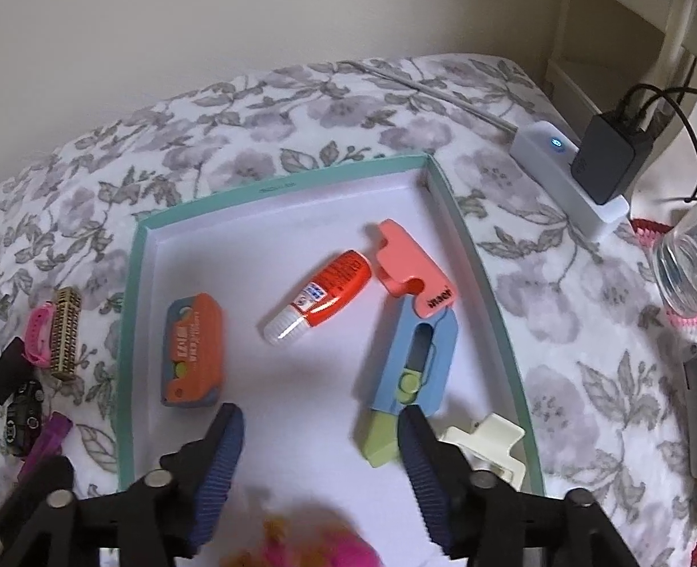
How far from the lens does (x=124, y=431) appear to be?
0.17m

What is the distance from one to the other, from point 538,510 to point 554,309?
183mm

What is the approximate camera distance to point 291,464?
17.7cm

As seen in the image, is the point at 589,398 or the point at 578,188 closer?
the point at 589,398

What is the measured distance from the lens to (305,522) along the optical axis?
16.1 cm

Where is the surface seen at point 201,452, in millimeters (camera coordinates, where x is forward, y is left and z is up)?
(82, 40, -46)

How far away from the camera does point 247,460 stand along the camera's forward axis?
0.18m

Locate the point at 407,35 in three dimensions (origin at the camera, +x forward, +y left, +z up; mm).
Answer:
(380, -85, 330)

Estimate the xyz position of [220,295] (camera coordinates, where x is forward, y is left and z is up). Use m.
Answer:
(0.234, 0.089, -0.008)

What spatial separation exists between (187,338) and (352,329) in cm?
10.1

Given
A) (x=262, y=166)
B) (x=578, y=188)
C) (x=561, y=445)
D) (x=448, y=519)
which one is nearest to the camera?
(x=448, y=519)

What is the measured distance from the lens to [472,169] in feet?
0.91

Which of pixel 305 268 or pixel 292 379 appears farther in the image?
pixel 305 268

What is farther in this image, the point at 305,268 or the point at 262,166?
the point at 262,166

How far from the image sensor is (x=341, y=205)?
26.3 centimetres

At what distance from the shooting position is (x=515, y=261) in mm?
234

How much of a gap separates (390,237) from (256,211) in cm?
10.9

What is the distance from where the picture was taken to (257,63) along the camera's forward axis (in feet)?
1.27

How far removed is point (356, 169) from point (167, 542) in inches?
9.74

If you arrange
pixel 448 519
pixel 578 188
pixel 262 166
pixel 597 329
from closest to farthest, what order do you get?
pixel 448 519 < pixel 597 329 < pixel 578 188 < pixel 262 166

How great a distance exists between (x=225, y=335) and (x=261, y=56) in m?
0.37

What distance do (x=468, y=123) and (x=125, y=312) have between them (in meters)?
0.34

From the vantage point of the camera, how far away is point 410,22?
0.36m
